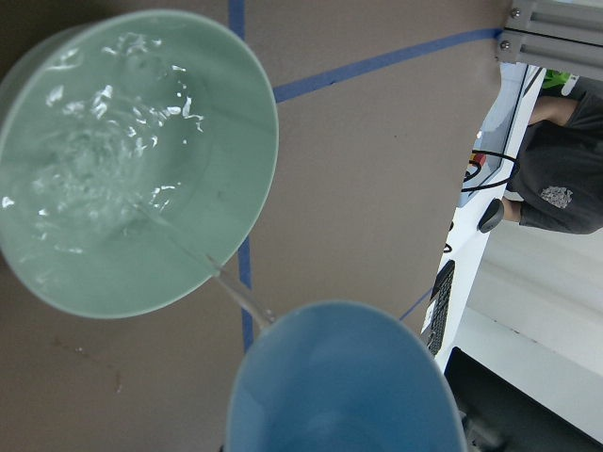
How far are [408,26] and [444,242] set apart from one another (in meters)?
0.378

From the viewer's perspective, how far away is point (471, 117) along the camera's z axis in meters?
0.513

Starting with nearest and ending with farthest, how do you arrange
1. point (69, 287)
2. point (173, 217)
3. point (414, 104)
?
point (69, 287) → point (173, 217) → point (414, 104)

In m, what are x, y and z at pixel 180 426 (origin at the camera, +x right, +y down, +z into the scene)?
(-0.089, 0.148, 0.318)

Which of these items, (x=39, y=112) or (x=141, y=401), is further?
(x=141, y=401)

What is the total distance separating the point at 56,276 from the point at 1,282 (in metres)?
0.035

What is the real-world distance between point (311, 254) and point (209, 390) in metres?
0.131

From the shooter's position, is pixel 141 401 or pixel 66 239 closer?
pixel 66 239

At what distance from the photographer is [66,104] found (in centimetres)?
16.4

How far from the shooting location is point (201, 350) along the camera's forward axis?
300mm

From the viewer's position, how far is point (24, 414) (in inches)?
8.38

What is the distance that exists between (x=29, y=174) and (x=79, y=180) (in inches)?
0.79

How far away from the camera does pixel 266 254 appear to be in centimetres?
31.4

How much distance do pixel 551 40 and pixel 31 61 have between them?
0.483m

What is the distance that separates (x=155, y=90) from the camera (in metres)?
0.189

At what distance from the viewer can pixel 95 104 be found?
0.566 ft

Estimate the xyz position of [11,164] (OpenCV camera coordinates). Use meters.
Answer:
(-0.105, -0.022, 0.157)

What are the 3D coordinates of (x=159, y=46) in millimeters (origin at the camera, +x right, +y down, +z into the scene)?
(-57, -72, 175)

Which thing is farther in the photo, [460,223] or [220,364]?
[460,223]

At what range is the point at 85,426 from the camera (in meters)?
0.246

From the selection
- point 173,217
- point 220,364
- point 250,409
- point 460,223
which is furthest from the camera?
point 460,223

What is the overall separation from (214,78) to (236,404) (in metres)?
0.132

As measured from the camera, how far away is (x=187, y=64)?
18.5 cm
